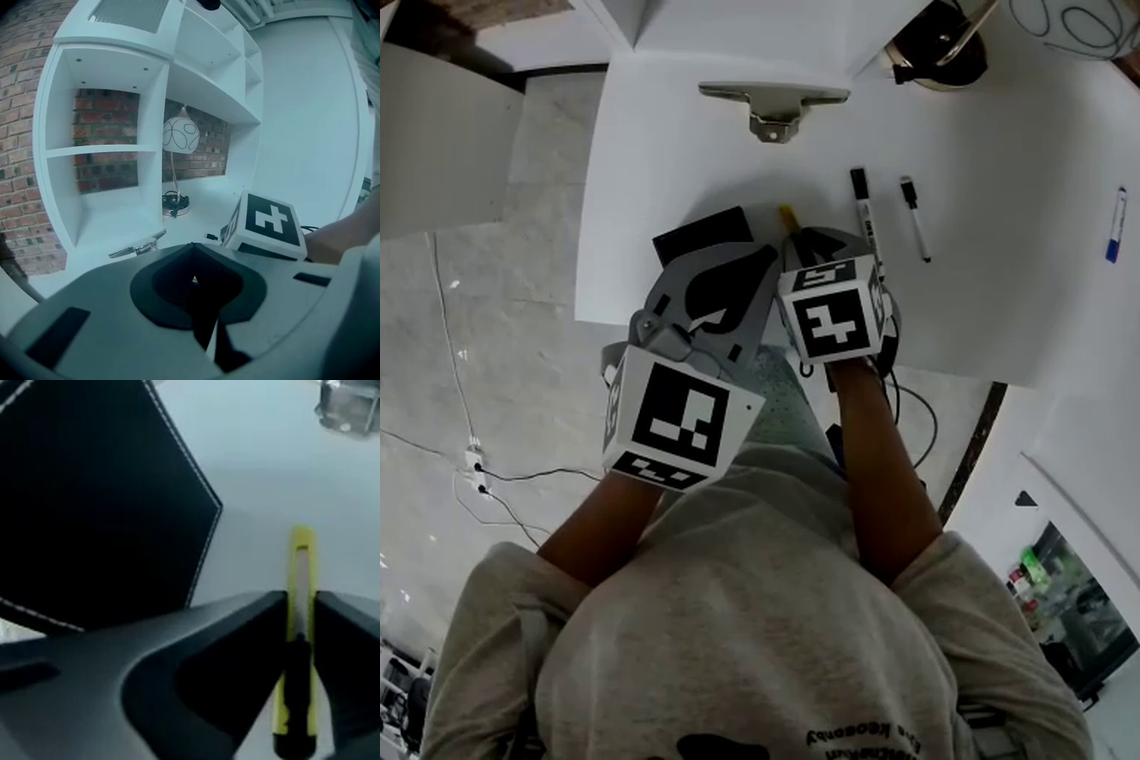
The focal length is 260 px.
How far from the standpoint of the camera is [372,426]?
127mm

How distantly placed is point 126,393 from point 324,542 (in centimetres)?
11.1

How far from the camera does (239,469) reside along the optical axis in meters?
0.164

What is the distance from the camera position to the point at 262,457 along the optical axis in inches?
6.27

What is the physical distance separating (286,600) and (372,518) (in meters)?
0.064

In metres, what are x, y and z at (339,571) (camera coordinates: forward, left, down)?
(0.116, -0.069, 0.004)

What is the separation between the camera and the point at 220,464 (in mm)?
173

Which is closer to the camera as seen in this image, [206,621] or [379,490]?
[206,621]

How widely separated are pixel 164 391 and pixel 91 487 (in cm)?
22.7

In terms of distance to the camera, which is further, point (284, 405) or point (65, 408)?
point (284, 405)

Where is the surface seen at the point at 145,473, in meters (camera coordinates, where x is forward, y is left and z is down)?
(0.098, 0.018, -0.034)

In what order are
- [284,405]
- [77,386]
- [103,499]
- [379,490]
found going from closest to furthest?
1. [77,386]
2. [103,499]
3. [379,490]
4. [284,405]

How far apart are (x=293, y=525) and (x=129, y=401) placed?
100mm

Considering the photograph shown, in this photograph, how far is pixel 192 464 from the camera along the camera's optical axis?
0.119 m

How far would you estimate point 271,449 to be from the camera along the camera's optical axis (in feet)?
0.521

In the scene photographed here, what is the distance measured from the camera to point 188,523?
0.425ft

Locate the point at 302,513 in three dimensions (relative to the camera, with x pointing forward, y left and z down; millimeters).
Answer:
(134, -60, -29)

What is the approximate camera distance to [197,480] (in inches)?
4.98

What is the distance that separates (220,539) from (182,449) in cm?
5.9

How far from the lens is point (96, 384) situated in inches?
2.70

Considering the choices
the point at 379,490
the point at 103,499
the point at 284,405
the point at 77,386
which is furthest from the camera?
the point at 284,405

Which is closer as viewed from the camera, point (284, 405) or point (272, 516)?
point (272, 516)

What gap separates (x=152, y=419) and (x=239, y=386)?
16.5cm
